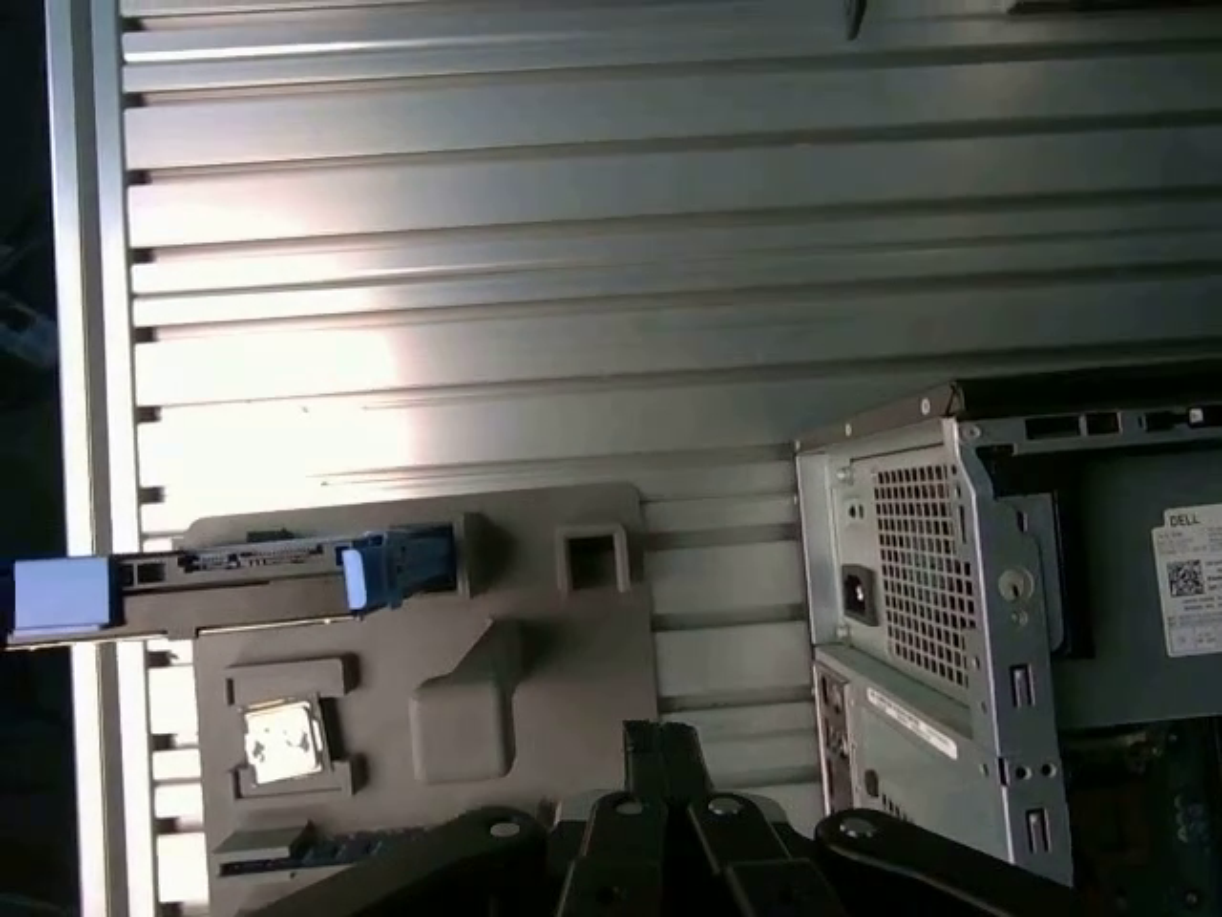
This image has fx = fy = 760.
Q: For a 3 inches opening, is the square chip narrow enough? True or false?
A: True.
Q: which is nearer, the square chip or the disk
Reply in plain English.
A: The disk, it seems.
